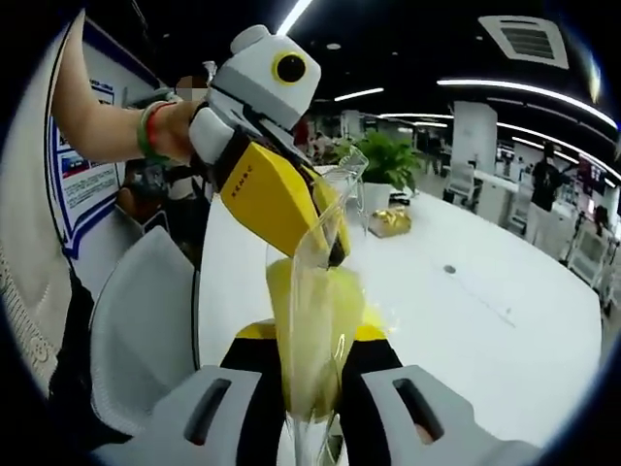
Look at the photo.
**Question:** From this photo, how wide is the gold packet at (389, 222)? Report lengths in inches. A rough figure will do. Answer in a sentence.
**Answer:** To grasp the gold packet at (389, 222), the gripper must open about 3 inches.

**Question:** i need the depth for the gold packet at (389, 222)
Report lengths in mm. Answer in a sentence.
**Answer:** From where the picture was taken, the gold packet at (389, 222) is about 609 millimetres away.

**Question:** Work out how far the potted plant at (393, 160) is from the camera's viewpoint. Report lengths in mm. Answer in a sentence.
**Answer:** Looking through the camera, the potted plant at (393, 160) is about 683 millimetres away.

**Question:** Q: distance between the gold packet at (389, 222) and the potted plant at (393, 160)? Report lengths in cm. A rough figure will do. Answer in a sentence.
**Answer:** The estimated distance from the potted plant at (393, 160) to the gold packet at (389, 222) is 25 centimetres.

